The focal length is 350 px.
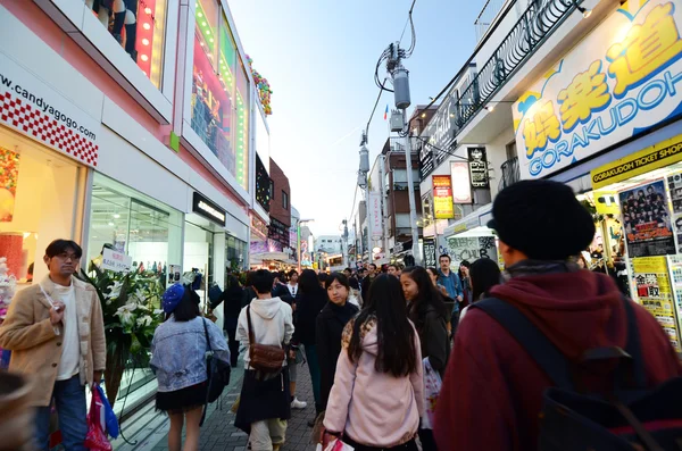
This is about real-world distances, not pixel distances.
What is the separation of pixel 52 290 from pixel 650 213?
8.22 meters

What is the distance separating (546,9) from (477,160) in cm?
610

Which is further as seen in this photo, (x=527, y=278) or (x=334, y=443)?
(x=334, y=443)

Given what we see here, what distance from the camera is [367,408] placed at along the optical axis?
2410 millimetres

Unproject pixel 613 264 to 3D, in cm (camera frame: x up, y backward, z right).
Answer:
(-78, -696, 548)

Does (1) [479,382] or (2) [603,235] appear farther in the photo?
(2) [603,235]

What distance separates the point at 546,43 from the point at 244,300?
28.0 feet

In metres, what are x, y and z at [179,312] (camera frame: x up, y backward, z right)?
(-0.89, -3.50, -1.64)

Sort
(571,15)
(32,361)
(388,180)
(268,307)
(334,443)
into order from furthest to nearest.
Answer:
(388,180) > (571,15) > (268,307) > (32,361) > (334,443)

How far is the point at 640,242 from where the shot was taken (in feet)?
19.5

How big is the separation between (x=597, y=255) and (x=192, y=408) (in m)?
8.23

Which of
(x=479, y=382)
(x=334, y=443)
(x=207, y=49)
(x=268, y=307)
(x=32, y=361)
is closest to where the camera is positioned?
(x=479, y=382)

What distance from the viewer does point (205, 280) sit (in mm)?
11141

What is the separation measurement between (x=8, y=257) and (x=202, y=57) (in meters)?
7.21

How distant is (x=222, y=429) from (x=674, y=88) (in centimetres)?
787

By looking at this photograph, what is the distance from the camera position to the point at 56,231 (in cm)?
457

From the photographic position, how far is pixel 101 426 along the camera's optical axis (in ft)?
10.5

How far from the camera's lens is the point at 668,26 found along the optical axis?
5000 millimetres

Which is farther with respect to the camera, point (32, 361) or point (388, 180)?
point (388, 180)

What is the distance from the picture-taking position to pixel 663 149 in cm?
484

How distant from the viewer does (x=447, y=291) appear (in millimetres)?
6941

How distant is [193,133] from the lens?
851cm

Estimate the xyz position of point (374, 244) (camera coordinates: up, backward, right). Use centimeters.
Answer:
(-213, -3803, 369)
